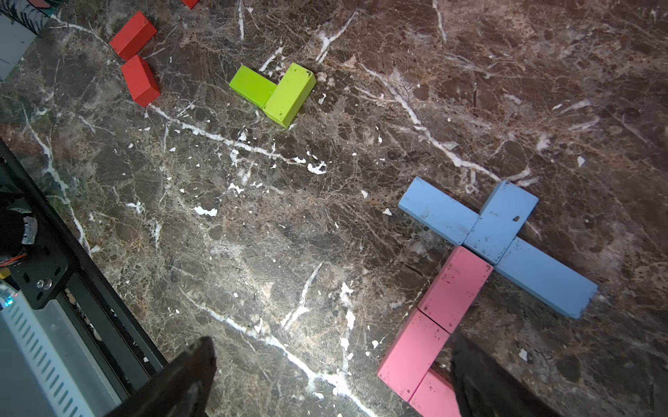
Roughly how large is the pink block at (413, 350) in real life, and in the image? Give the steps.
True size ≈ 6.0 cm
Edge pixels: (390, 387), (432, 321)
Apparent size = √((432 − 390)² + (387 − 321)²) = 78 px
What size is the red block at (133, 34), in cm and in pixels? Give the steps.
True size ≈ 6.0 cm
Edge pixels: (117, 53), (148, 20)
Apparent size = √((148 − 117)² + (53 − 20)²) = 45 px
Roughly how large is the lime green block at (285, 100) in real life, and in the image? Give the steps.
True size ≈ 6.2 cm
Edge pixels: (273, 120), (306, 69)
Apparent size = √((306 − 273)² + (120 − 69)²) = 61 px
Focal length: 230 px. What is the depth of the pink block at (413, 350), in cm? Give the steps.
Distance = focal length × true size / apparent size = 230 × 6.0 / 78 = 17.7 cm
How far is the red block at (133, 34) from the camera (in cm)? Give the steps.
Distance = focal length × true size / apparent size = 230 × 6.0 / 45 = 30.7 cm
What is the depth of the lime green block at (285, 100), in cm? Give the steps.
Distance = focal length × true size / apparent size = 230 × 6.2 / 61 = 23.4 cm
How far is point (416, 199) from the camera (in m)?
0.207
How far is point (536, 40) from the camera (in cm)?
22.2
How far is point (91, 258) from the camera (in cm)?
29.4
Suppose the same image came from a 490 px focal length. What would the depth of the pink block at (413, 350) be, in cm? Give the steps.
Distance = focal length × true size / apparent size = 490 × 6.0 / 78 = 37.7 cm
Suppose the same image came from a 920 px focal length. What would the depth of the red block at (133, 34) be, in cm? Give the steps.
Distance = focal length × true size / apparent size = 920 × 6.0 / 45 = 122.7 cm
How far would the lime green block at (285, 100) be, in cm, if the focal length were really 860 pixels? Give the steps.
Distance = focal length × true size / apparent size = 860 × 6.2 / 61 = 87.4 cm
